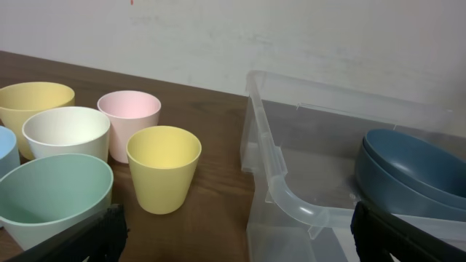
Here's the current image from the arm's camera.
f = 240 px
### If the yellow cup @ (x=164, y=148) moves right, does it get farther from the gripper? (yes/no)
No

### do the fingertips undershoot the blue bowl @ (x=423, y=166) when the gripper goes 500 millimetres forward? (yes/no)
No

### Which way across the photo must the yellow cup be dragged so that it reaches the blue bowl @ (x=423, y=166)? Answer right or left.
Right

### Would the gripper fingertips undershoot the yellow cup given a forward move of 300 millimetres? (yes/no)
No

